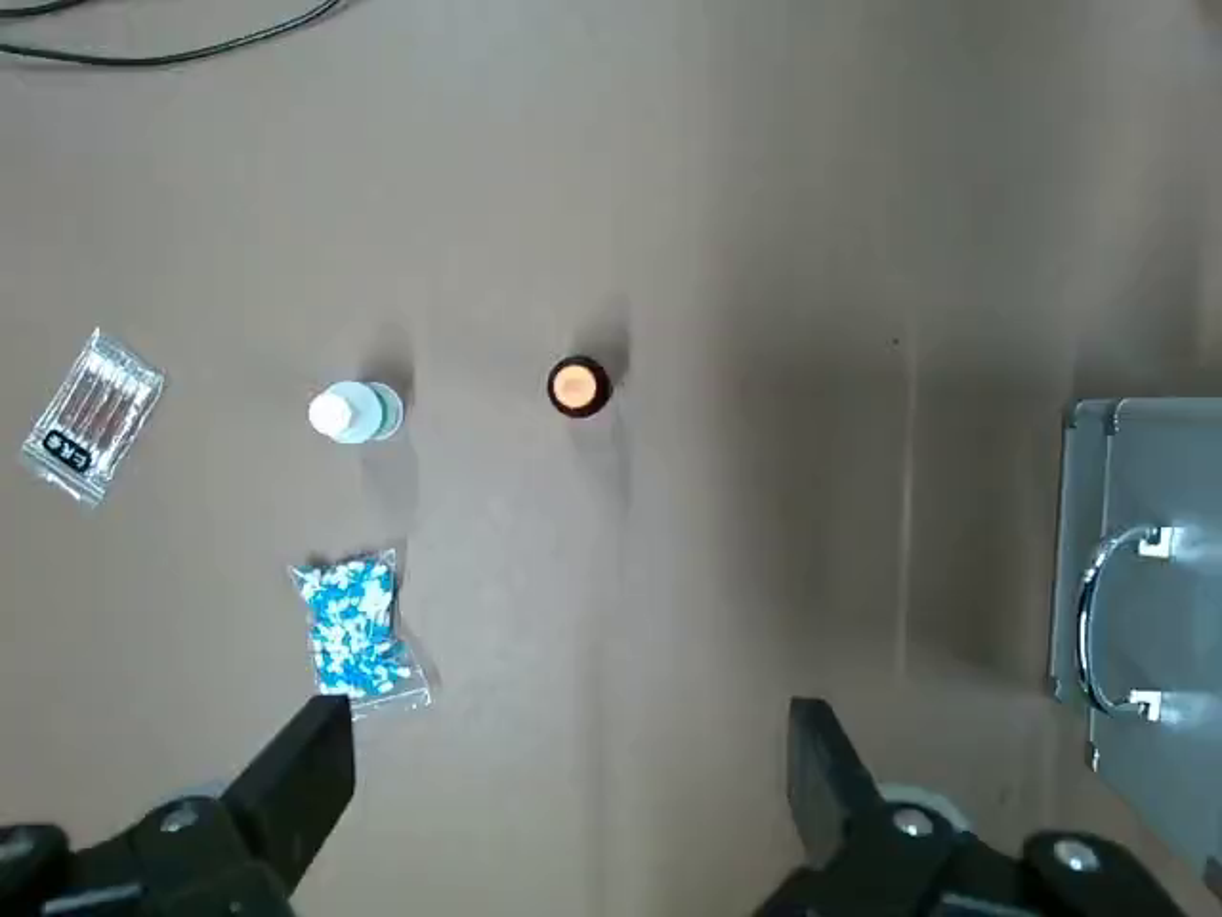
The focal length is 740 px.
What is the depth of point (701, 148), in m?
0.583
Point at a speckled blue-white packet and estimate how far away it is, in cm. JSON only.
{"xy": [363, 658], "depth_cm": 62.2}
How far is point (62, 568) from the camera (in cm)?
62.8
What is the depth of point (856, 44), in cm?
57.3
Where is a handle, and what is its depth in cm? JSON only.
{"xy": [1152, 539], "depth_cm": 42.3}
